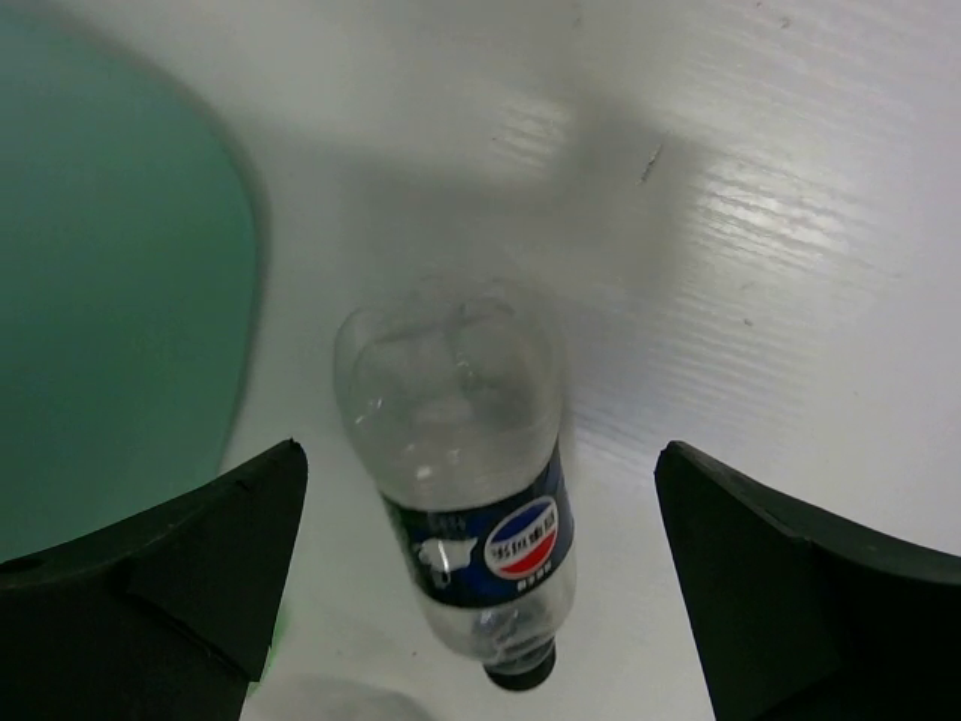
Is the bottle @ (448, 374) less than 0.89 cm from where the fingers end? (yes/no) no
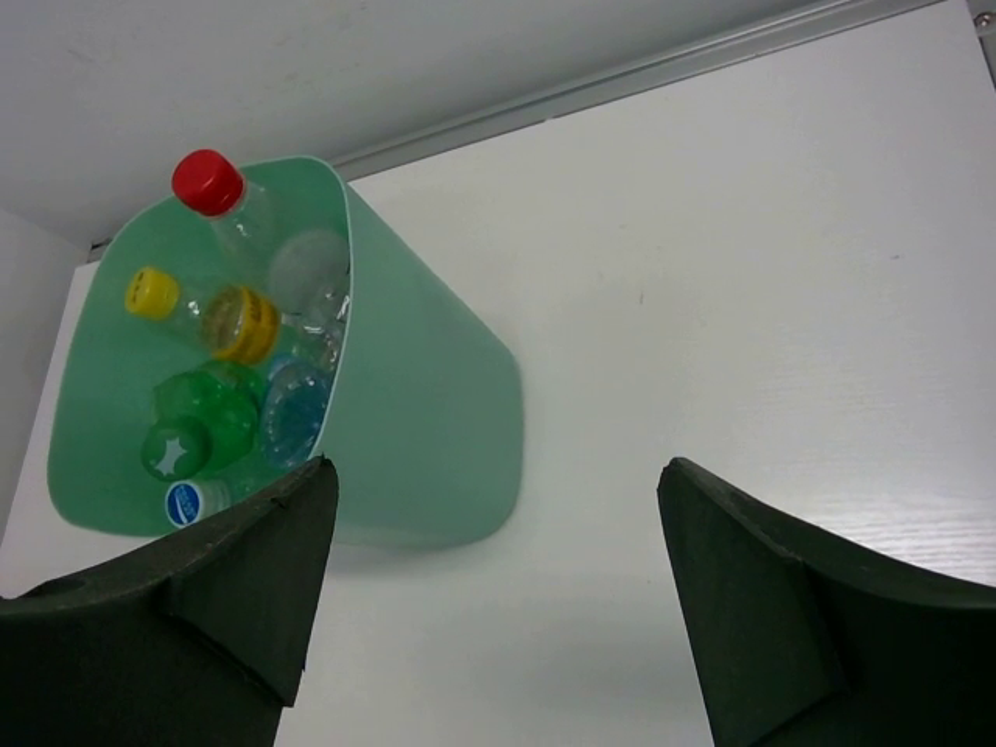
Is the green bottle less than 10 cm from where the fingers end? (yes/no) no
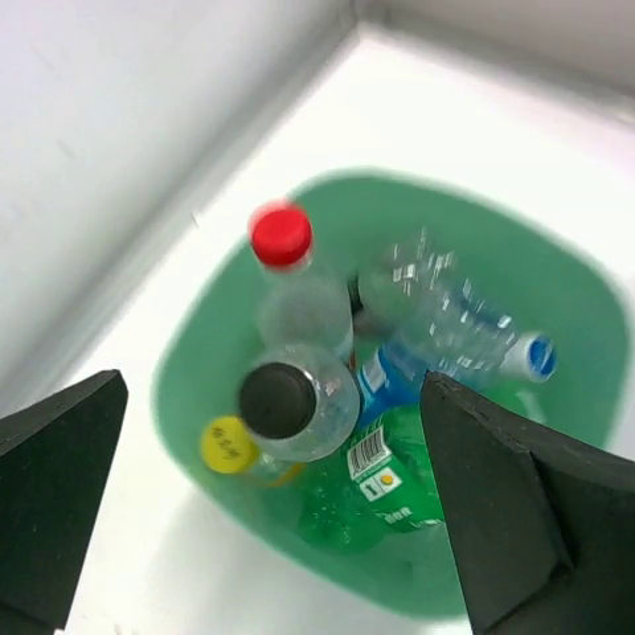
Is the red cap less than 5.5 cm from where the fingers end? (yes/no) no
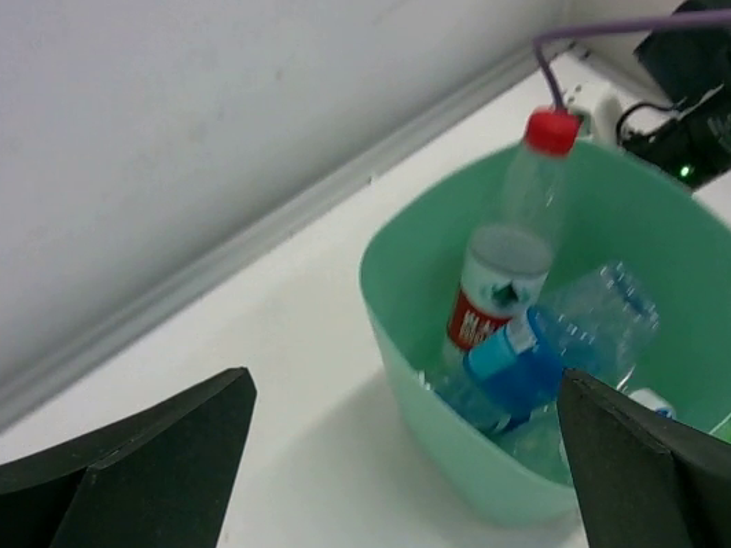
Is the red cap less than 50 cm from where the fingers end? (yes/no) yes
